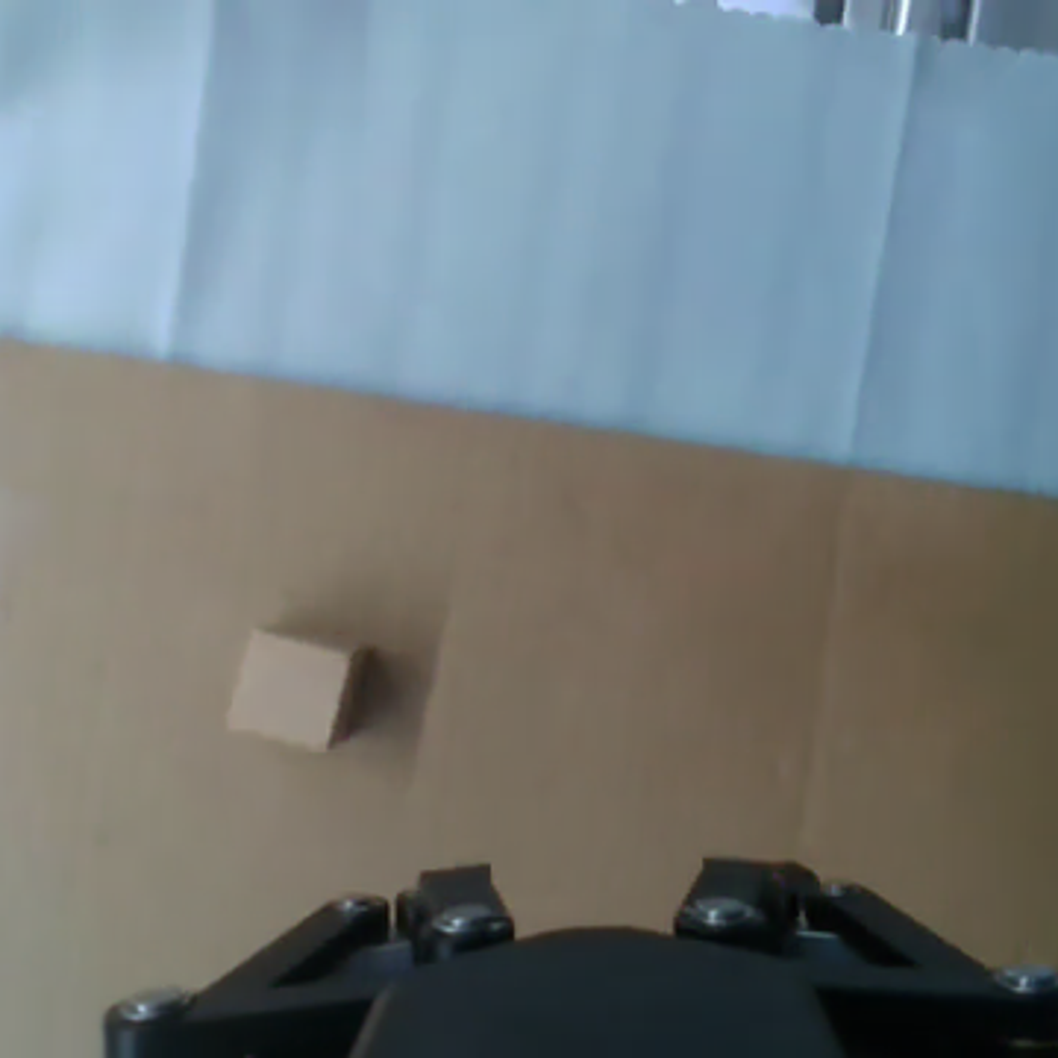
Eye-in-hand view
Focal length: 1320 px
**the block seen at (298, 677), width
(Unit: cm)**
3.3

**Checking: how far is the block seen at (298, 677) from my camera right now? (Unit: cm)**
38.0

